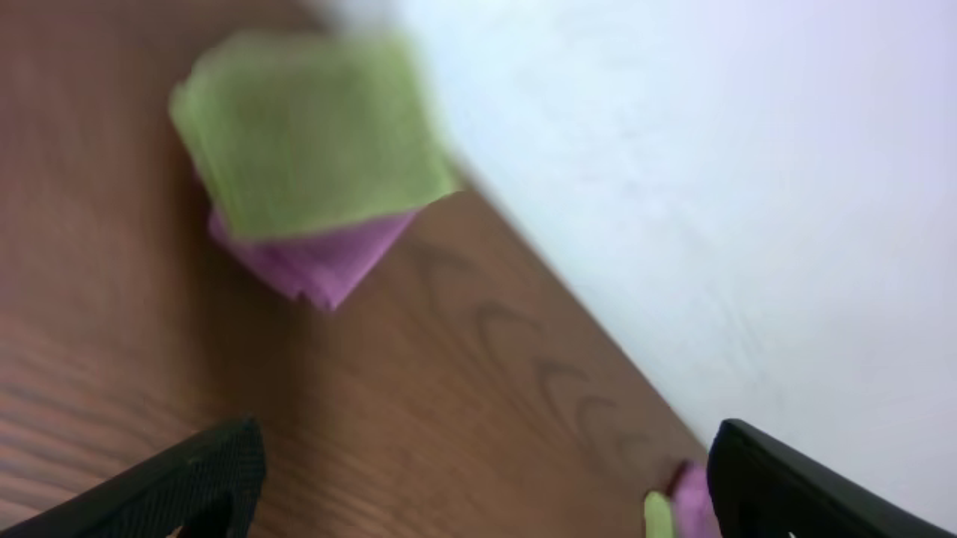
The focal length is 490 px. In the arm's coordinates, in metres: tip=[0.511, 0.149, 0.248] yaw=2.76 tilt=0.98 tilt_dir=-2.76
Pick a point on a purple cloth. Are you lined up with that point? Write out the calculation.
Purple cloth: pixel (314, 266)
Spot straight below the gripper: (143, 375)
Error right in the image ≈ 0.077 m
Error up in the image ≈ 0.069 m
Image right, in the arm's axes = (cos(yaw), sin(yaw)) = (cos(2.76), sin(2.76)) = (-0.928, 0.372)
Image up, in the arm's axes = (-sin(yaw), cos(yaw)) = (-0.372, -0.928)
Move = error right * image right + error up * image up = 0.077 * (-0.928, 0.372) + 0.069 * (-0.372, -0.928) = (-0.097, -0.035) m
New position = tip + move = (0.511, 0.149) + (-0.097, -0.035) = (0.414, 0.114) m
Distance to move = sqrt((-0.097)^2 + (-0.035)^2) = 0.103 m
Lined up (within 0.02 m)? 0.103 >= 0.02, so no
